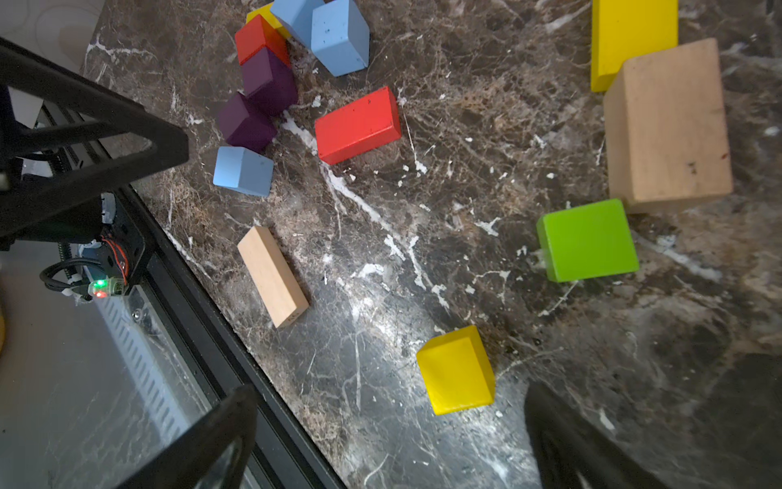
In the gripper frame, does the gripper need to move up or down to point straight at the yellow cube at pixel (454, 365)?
Down.
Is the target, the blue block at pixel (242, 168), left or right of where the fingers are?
Left.
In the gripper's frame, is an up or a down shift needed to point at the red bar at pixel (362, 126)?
Up.
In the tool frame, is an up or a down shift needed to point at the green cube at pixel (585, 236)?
Up.
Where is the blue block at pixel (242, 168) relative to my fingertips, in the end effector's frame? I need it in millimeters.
Left: 114 millimeters; up: 41 millimeters; forward: 148 millimeters.
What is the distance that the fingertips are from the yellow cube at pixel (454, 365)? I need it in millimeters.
Around 51 millimeters.
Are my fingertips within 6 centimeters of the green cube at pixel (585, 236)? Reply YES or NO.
NO.
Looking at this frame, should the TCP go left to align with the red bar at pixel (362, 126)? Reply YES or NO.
YES.
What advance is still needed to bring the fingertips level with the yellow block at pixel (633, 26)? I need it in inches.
Around 3.9 inches.
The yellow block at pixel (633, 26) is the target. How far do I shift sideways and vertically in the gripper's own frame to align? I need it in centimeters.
Right: 11.6 centimeters; up: 11.6 centimeters.
